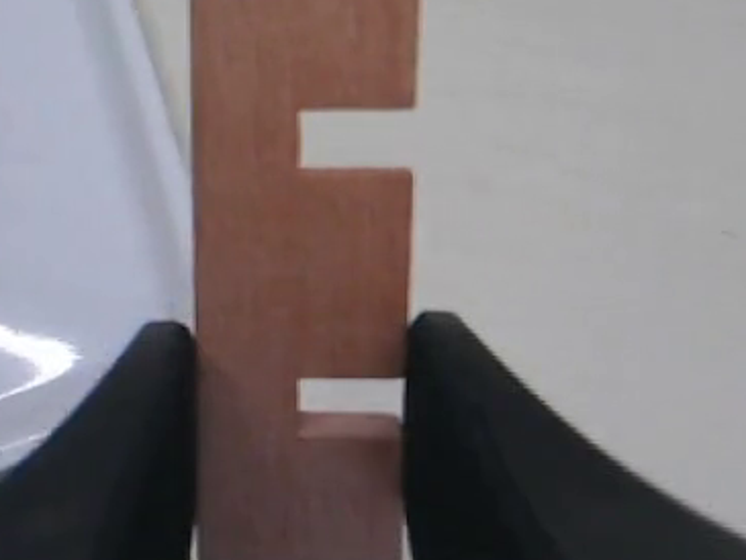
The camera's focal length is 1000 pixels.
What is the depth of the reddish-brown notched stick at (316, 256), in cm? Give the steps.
Physical size ~ 2.5 cm
Edges: (195, 256), (411, 256)
Size in pixels = 411 - 195 = 216 px
Depth = focal length * physical size / size in pixels = 1000 * 2.5 / 216 = 11.6 cm
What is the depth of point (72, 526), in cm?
7.2
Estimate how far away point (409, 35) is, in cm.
11.2
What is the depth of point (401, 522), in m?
0.119
